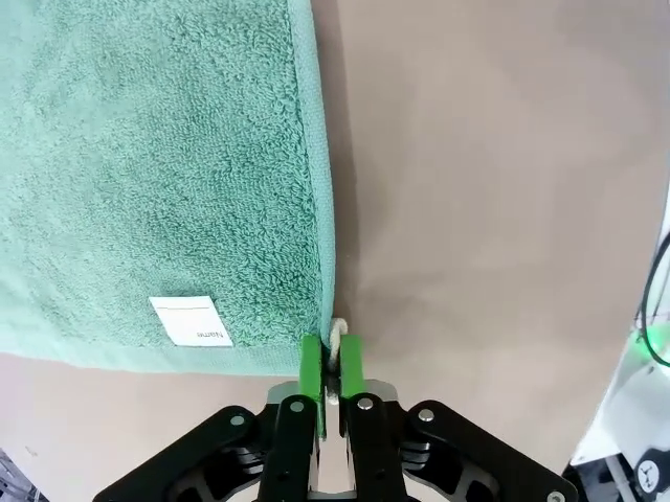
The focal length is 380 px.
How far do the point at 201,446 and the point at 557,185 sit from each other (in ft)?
0.47

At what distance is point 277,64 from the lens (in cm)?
11.0

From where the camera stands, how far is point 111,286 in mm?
156

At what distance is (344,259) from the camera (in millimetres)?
141

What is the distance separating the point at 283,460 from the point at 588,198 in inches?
5.41

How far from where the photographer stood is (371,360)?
162 mm

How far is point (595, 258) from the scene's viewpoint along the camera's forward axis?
13.2 centimetres

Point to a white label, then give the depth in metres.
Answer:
(190,322), 0.160 metres

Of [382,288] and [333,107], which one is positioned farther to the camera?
[382,288]

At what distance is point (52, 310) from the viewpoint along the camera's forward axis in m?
0.17

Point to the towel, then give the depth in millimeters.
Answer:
[158, 166], 129 millimeters

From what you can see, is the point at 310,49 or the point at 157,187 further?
the point at 157,187

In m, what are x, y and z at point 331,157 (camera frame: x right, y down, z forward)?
(0.000, -0.035, 0.124)

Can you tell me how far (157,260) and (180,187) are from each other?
0.115 ft

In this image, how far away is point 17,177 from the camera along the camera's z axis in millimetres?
133

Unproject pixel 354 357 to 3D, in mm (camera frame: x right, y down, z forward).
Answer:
(8, 33, 128)

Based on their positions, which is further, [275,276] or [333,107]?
[275,276]

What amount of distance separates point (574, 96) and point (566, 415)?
168 mm

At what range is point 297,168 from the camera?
126 mm
